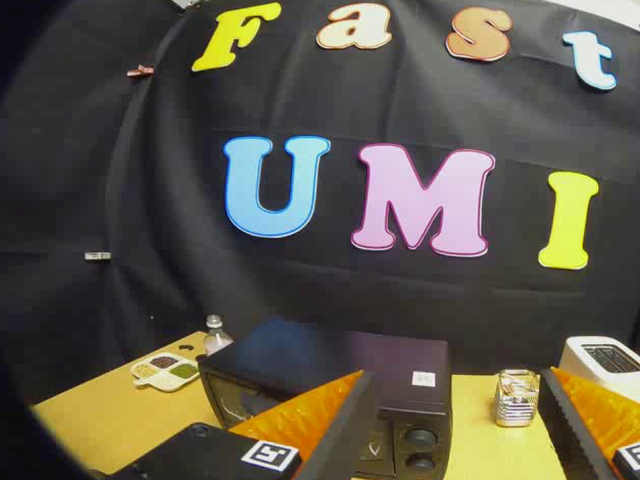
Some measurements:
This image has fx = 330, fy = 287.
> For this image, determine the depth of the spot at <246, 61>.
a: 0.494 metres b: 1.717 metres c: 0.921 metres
c
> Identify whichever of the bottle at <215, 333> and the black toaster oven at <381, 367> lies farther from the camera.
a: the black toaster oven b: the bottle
b
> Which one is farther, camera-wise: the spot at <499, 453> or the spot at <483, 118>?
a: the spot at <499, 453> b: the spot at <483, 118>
b
